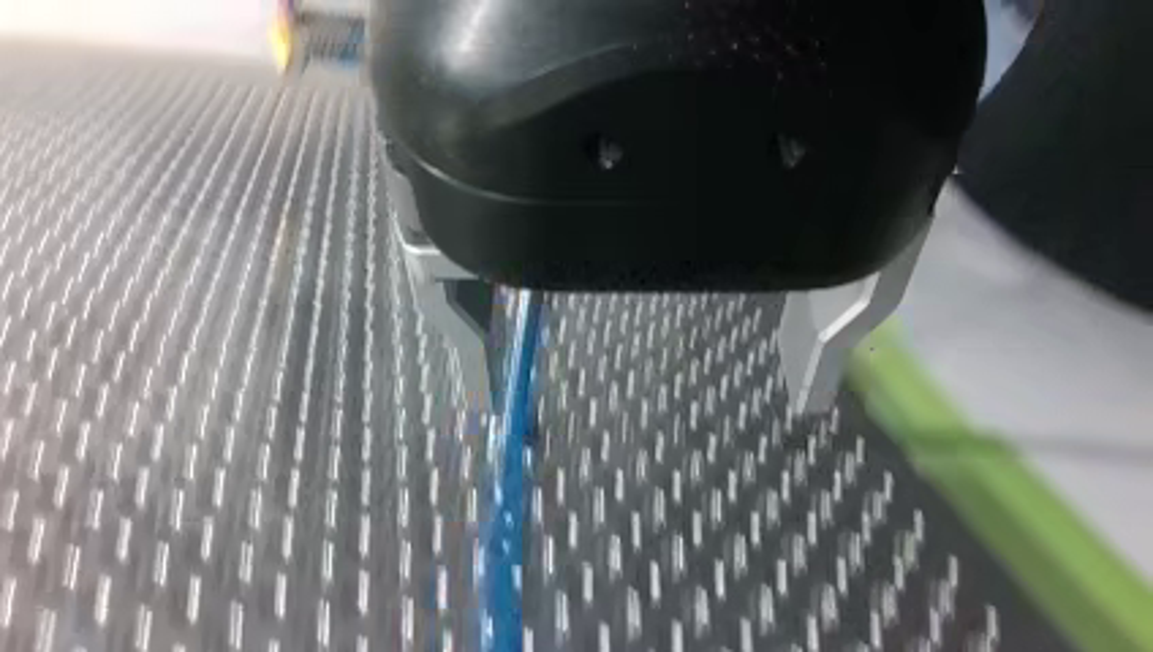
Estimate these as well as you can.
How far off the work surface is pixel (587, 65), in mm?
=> 153
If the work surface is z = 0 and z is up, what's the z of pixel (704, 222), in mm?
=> 139
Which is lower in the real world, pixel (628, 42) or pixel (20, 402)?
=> pixel (20, 402)
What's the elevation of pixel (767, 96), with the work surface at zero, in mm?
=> 153
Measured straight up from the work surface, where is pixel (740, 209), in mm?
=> 141
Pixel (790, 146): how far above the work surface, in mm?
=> 149
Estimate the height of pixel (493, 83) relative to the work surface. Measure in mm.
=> 150
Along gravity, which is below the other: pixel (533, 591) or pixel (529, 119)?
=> pixel (533, 591)
